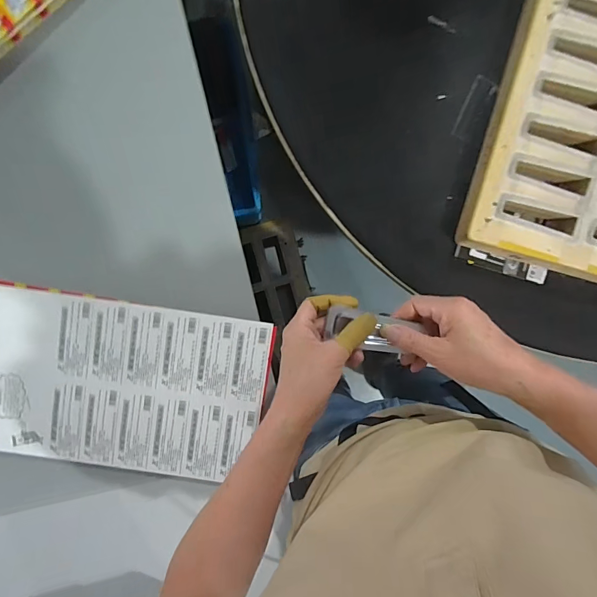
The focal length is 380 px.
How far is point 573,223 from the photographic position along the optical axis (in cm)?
50.6

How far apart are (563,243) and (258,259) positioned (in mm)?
554

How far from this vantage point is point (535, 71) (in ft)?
1.641

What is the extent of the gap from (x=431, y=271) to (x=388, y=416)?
0.668 ft

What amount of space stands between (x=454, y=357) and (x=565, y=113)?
36.2 centimetres

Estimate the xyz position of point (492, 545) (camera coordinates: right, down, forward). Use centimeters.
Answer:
(10.7, 13.8, 20.8)

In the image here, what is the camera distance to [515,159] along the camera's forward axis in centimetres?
49.9

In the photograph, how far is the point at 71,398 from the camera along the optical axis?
0.499m

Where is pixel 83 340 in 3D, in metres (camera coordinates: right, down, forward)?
(-0.298, 0.060, 0.500)

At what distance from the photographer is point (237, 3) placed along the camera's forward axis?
1.711ft

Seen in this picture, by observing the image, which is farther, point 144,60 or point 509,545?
point 144,60

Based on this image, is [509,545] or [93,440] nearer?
[509,545]

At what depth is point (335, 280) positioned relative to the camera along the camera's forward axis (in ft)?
3.750

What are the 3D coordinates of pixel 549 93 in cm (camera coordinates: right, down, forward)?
(29.4, -23.9, 50.1)

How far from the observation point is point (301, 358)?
36.2cm

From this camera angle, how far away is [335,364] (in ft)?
1.177

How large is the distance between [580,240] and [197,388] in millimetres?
523

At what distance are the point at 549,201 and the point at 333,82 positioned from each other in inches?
12.11

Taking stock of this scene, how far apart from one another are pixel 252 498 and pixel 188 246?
39.4 cm

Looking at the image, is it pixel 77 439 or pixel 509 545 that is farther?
pixel 77 439

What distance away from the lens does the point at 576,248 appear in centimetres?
50.3
